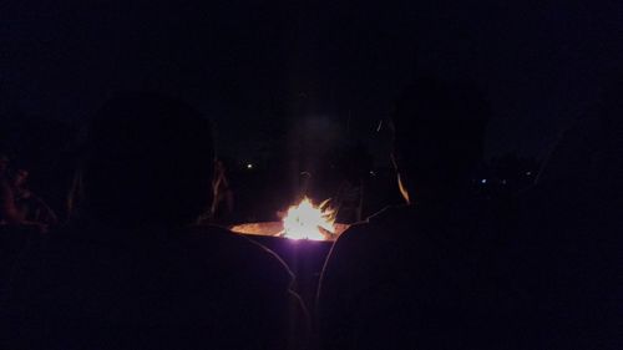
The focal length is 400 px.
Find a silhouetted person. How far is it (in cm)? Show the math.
Pixel: (30, 202)
Edge pixels: (13, 175), (46, 224)
Size in pixels = √((46 - 13)² + (224 - 175)²) = 59 px
True size ≈ 65.0 cm
Depth = focal length × true size / size in pixels = 400 × 65.0 / 59 = 440.7 cm
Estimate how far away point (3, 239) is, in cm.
304.9
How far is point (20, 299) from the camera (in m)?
1.695
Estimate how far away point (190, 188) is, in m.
1.829
